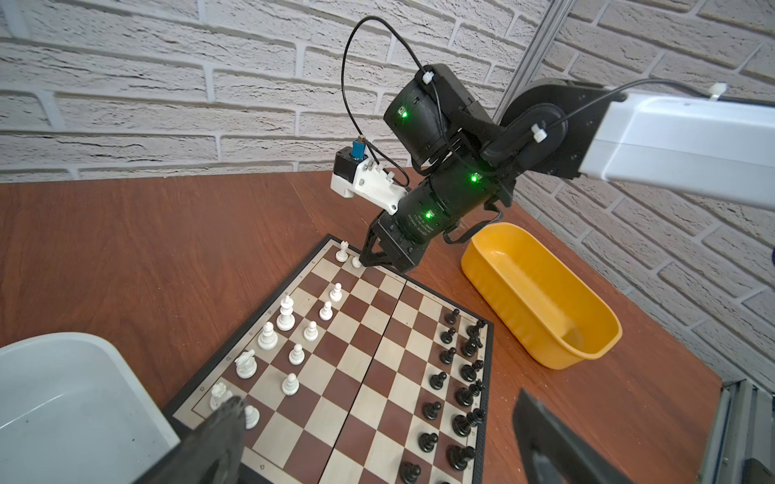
Robot self-check: advance 6 cm in gripper direction; still short of the white tub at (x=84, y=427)?
(a) No (b) Yes

(b) Yes

Fingertips to the black pawn at (x=426, y=441): how far?
(a) 22.0 cm (b) 4.6 cm (c) 10.0 cm (d) 2.1 cm

(a) 22.0 cm

Determine the axial distance between the fingertips and the board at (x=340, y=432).
(a) 16.2 cm (b) 41.5 cm (c) 10.1 cm (d) 26.0 cm

(c) 10.1 cm

how far left-right is the white tub relative to the hand
(a) 24.2 cm to the left (b) 24.2 cm to the right

(a) 24.2 cm to the left

